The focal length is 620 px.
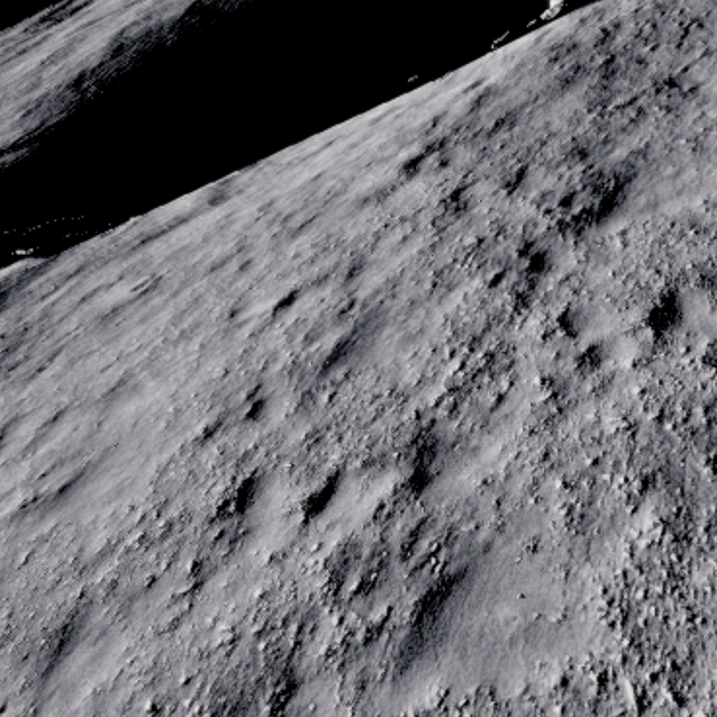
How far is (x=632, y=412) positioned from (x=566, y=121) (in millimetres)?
6648

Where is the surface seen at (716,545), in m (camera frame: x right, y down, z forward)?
(2.72, 1.42, 4.44)

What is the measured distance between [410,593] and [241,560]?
79.0 inches

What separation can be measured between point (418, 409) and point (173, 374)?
456 cm

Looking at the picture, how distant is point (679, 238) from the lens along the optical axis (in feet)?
22.6

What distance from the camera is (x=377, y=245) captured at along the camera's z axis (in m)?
10.0

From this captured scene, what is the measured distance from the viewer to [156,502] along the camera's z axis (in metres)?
7.96

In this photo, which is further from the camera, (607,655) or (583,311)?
(583,311)

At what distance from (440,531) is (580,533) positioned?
1292 millimetres

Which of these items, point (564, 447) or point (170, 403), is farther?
point (170, 403)

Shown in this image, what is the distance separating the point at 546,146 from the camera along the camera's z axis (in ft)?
32.4

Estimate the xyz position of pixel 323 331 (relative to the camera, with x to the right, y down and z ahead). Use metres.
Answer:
(-0.44, -0.41, 8.95)

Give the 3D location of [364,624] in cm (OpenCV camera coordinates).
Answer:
(9, 226, 547)

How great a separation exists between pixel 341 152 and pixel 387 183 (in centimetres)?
300

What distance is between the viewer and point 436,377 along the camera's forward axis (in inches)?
283

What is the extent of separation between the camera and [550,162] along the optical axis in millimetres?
9464

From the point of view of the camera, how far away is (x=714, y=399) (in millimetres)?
5257

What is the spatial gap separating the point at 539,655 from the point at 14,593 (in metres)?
6.25

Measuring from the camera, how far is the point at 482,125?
1158cm

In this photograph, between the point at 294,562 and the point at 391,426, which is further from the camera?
the point at 391,426

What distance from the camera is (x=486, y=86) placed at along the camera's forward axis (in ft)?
42.6

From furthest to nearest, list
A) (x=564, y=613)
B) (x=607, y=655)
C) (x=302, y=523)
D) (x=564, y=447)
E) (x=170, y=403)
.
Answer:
1. (x=170, y=403)
2. (x=302, y=523)
3. (x=564, y=447)
4. (x=564, y=613)
5. (x=607, y=655)

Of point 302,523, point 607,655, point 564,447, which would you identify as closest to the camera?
point 607,655
